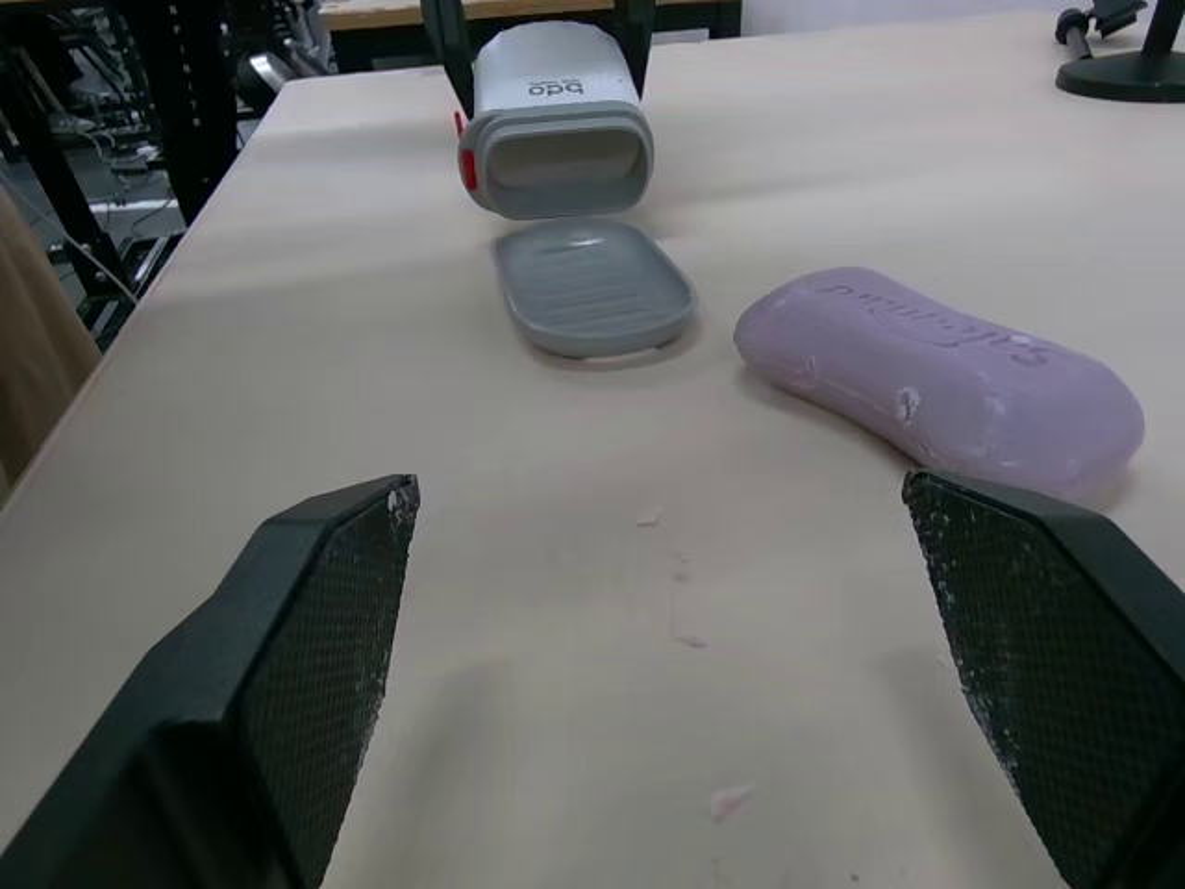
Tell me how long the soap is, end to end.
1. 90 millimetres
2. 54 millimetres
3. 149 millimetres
1. 90 millimetres

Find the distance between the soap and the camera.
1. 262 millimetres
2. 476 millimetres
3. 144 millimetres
3. 144 millimetres

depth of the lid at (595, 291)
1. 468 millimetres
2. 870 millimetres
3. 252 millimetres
3. 252 millimetres

